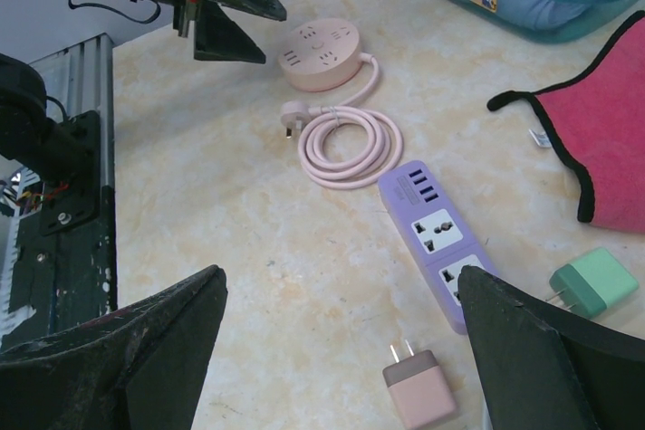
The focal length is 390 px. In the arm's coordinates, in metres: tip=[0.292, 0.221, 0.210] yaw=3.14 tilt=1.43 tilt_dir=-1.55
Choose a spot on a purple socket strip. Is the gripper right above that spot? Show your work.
Purple socket strip: pixel (438, 237)
Where the gripper would land: (387, 366)
Gap right in the image ~ 0.049 m
Gap up in the image ~ 0.100 m
Image right, in the arm's axes = (cos(yaw), sin(yaw)) = (cos(3.14), sin(3.14)) = (-1.000, 0.002)
Image up, in the arm's axes = (-sin(yaw), cos(yaw)) = (-0.002, -1.000)
Move = gap right * image right + gap up * image up = 0.049 * (-1.000, 0.002) + 0.100 * (-0.002, -1.000) = (-0.049, -0.100) m
New position = tip + move = (0.292, 0.221) + (-0.049, -0.100) = (0.243, 0.121) m
Distance to move = sqrt((-0.049)**2 + (-0.100)**2) = 0.111 m
Lined up (within 0.02 m)? 0.111 >= 0.02, so no
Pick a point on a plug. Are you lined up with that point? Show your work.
Plug: pixel (418, 387)
Where the gripper would land: (387, 366)
Gap right in the image ~ 0.022 m
Gap up in the image ~ -0.016 m
Image right, in the arm's axes = (cos(yaw), sin(yaw)) = (cos(3.14), sin(3.14)) = (-1.000, 0.002)
Image up, in the arm's axes = (-sin(yaw), cos(yaw)) = (-0.002, -1.000)
Move = gap right * image right + gap up * image up = 0.022 * (-1.000, 0.002) + (-0.016) * (-0.002, -1.000) = (-0.022, 0.016) m
New position = tip + move = (0.292, 0.221) + (-0.022, 0.016) = (0.270, 0.237) m
Distance to move = sqrt((-0.022)**2 + 0.016**2) = 0.027 m
Lined up (within 0.02 m)? 0.027 >= 0.02, so no
